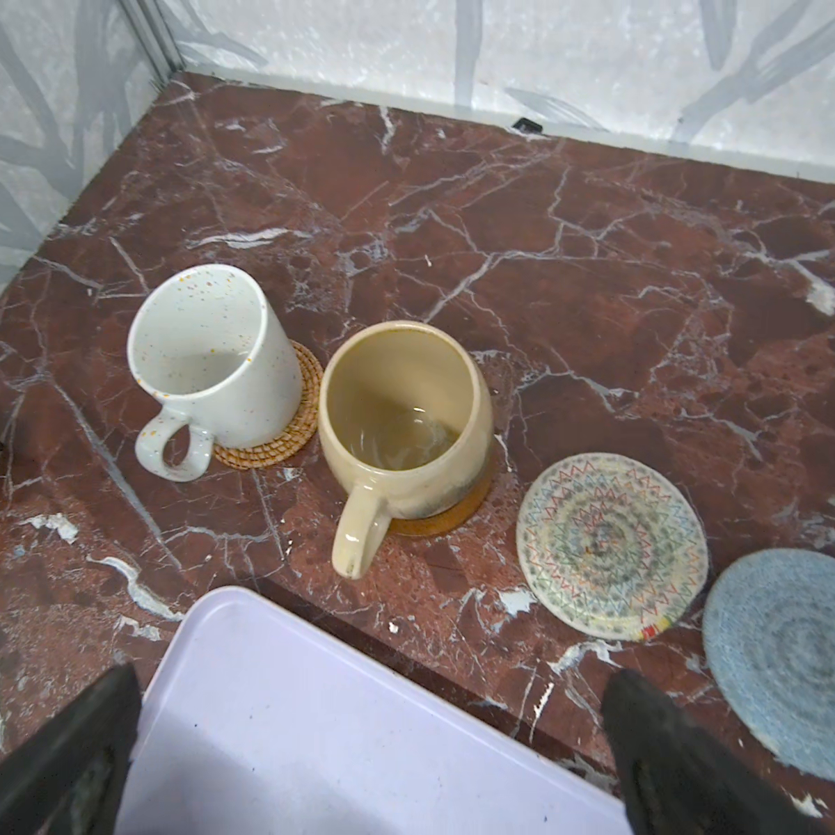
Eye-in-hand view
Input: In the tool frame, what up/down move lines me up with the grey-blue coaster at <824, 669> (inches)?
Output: down: 5.2 inches
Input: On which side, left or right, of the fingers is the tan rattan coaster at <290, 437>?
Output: left
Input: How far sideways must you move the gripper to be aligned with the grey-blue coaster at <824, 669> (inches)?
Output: right: 9.5 inches
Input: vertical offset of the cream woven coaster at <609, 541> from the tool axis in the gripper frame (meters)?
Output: down: 0.101 meters
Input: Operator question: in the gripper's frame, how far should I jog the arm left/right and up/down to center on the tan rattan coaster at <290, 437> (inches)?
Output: left: 2.3 inches and down: 3.1 inches
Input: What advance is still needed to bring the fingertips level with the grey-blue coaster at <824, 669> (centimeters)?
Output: ~10.6 centimeters
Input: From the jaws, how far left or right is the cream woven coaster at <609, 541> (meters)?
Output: right: 0.147 meters
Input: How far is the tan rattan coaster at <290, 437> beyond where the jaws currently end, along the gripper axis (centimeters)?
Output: ~24.7 centimeters
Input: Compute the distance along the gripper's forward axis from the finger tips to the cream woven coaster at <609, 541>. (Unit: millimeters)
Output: ~165 millimeters
